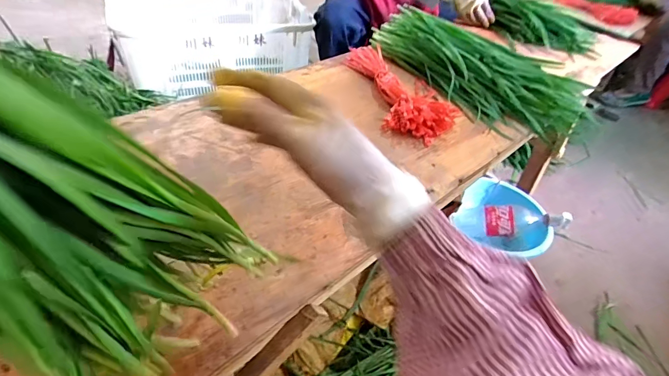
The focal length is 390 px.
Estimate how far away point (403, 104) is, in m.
0.75
